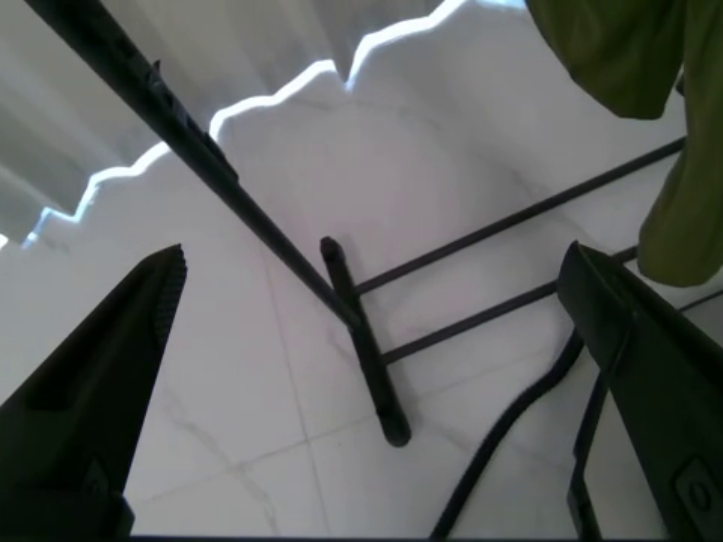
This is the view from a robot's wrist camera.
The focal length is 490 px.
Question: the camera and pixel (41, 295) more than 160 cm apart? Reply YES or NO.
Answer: NO.

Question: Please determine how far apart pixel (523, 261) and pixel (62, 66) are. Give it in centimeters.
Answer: 99.7 cm.

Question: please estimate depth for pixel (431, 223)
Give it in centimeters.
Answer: 93.1 cm.

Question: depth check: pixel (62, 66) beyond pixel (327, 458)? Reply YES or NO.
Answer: YES.

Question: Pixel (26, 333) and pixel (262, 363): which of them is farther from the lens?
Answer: Pixel (26, 333).

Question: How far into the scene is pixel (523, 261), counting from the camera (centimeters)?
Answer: 84.8 cm.

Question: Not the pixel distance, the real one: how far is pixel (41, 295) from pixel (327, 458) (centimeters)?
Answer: 85.3 cm.

